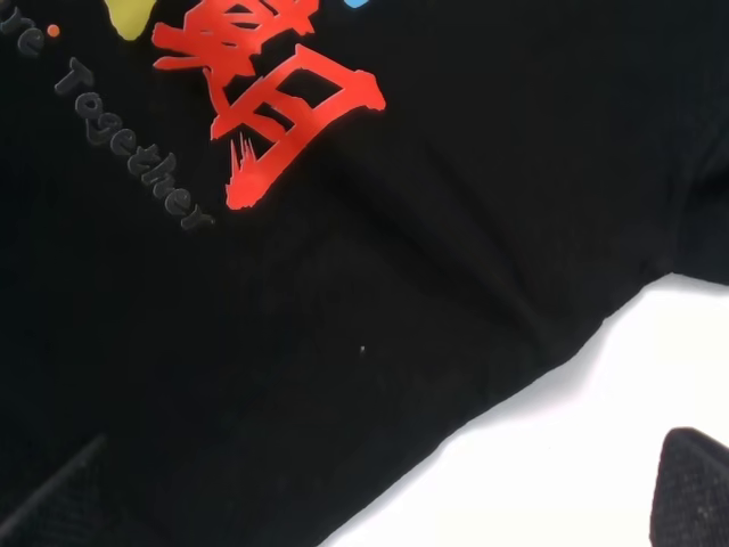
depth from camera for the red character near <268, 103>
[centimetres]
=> 22.7
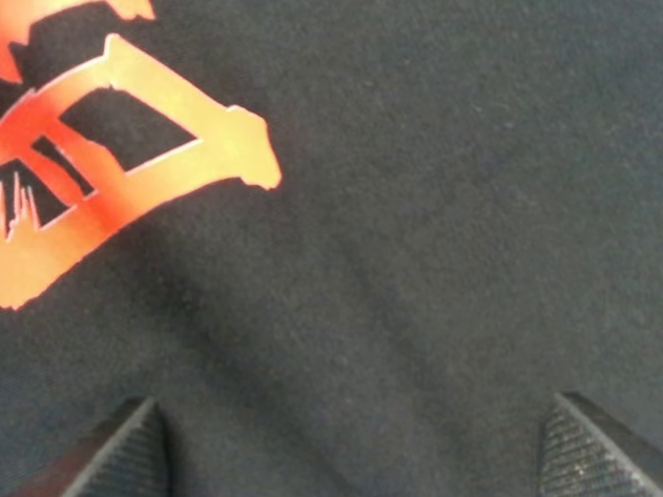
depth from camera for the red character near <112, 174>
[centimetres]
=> 11.1
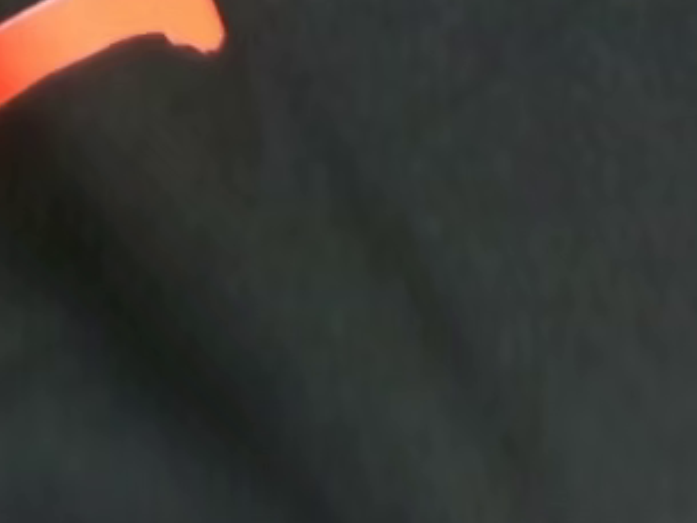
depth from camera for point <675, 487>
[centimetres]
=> 16.6
